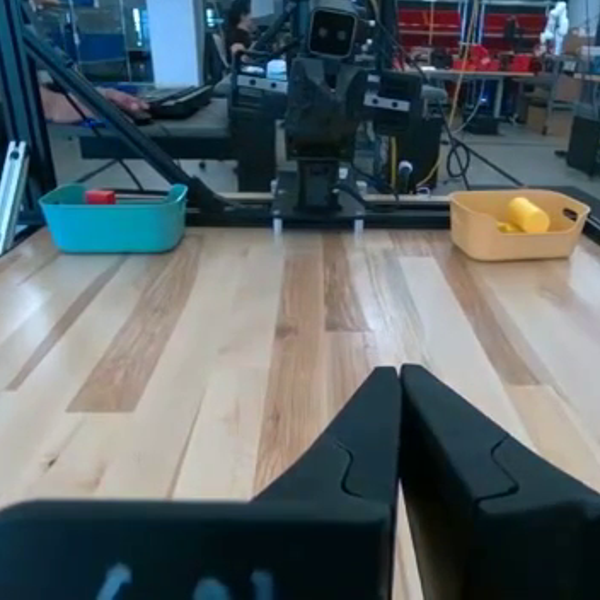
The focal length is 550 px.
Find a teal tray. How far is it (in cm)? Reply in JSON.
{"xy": [138, 225], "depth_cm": 61.4}
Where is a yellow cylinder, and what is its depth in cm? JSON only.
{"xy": [529, 215], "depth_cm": 64.3}
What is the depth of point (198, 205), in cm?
72.7
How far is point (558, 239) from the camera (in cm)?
64.4
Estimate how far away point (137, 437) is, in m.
0.346
